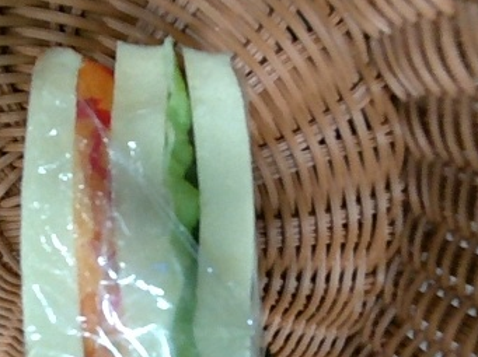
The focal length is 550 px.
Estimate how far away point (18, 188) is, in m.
0.170
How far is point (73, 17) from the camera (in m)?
0.144
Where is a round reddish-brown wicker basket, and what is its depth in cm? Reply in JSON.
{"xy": [426, 135], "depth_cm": 14.5}
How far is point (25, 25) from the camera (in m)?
0.147
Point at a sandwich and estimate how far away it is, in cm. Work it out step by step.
Position in the image: (138, 275)
Edge pixels: (21, 289), (256, 280)
Apparent size = √((256 − 21)² + (289 − 280)²) = 235 px
Actual size ≈ 4.5 cm
Distance = focal length × actual size ÷ apparent size = 550 × 4.5 ÷ 235 = 10.5 cm
